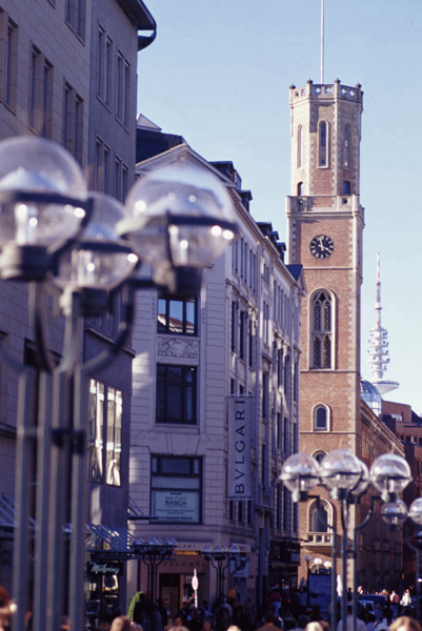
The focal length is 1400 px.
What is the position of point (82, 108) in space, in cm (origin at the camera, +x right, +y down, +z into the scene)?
(-316, -509, 3449)

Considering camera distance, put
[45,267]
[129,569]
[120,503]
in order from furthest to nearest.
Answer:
[129,569] → [120,503] → [45,267]

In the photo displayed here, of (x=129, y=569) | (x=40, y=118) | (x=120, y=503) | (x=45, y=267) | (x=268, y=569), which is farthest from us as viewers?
(x=268, y=569)

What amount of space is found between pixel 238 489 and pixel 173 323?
7170 millimetres

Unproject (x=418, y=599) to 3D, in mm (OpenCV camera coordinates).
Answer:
(4451, 6111, 30124)

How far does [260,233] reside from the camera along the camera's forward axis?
219ft

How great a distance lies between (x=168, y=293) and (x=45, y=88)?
79.6 feet

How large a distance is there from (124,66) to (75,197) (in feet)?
111

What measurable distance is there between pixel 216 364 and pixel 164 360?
213 cm

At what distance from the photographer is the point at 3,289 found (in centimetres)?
2727

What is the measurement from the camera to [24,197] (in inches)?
279

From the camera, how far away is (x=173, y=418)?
55894 mm

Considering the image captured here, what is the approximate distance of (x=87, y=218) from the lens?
744 centimetres

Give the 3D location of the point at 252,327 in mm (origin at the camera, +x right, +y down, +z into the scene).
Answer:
(1919, 566, 65562)

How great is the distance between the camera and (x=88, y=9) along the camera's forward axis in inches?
1396

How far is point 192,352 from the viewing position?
5610cm

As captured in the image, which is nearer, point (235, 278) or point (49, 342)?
point (49, 342)

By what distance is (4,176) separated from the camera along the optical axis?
7273 mm

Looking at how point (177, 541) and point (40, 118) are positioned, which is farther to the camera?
point (177, 541)

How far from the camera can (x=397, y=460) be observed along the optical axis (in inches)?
767

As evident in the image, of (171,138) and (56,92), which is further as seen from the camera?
(171,138)

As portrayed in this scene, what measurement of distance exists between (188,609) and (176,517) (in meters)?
25.1

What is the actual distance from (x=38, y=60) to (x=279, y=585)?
49.7 meters
